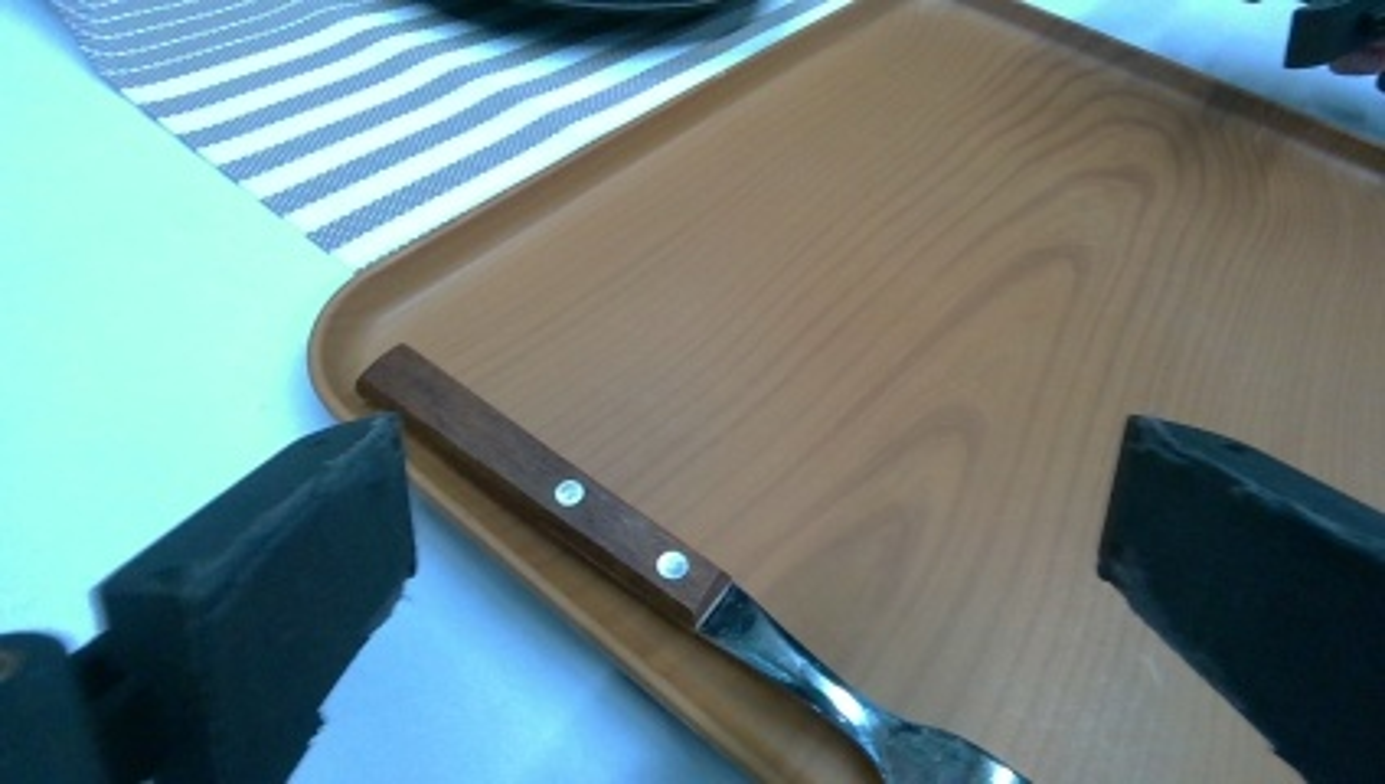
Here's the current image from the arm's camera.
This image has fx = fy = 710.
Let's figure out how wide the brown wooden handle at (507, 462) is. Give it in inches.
About 0.5 in.
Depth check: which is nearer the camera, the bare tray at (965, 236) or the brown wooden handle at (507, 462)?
The brown wooden handle.
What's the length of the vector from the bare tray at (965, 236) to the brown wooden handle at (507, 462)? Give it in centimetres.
About 17.6 cm.
